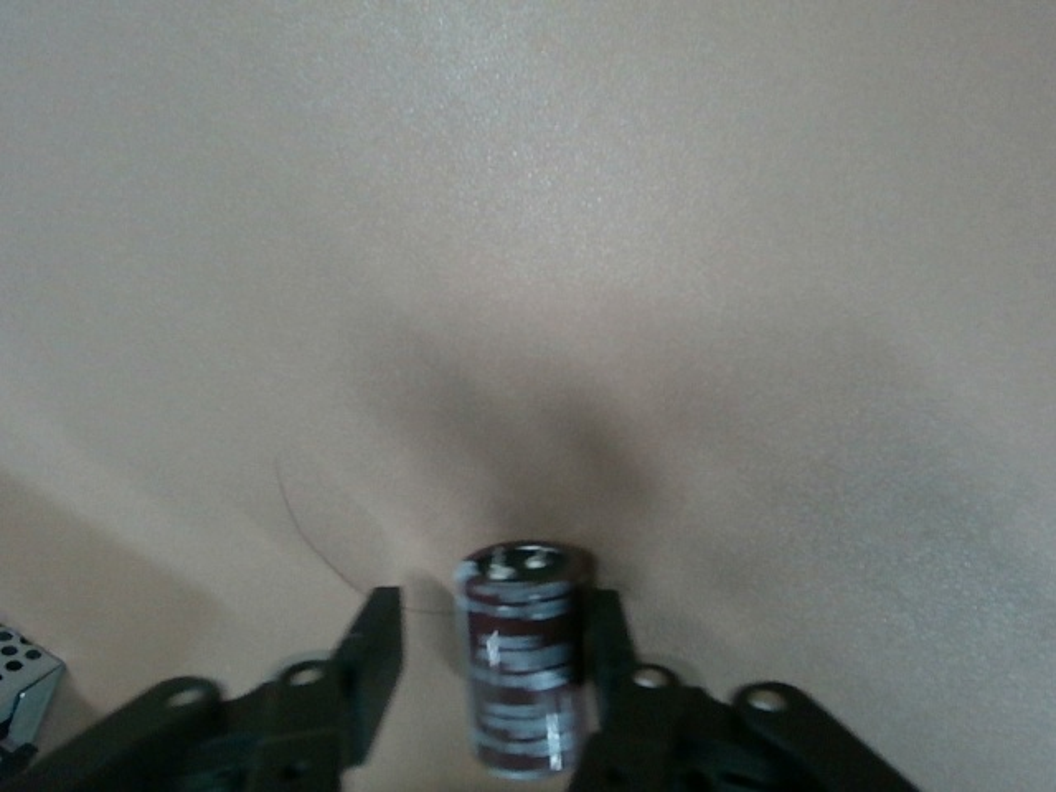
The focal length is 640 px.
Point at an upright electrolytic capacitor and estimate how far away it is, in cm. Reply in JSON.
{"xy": [523, 655], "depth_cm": 13.6}
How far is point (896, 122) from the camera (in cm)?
13.4
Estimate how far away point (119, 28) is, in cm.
15.6
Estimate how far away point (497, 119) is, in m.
0.15
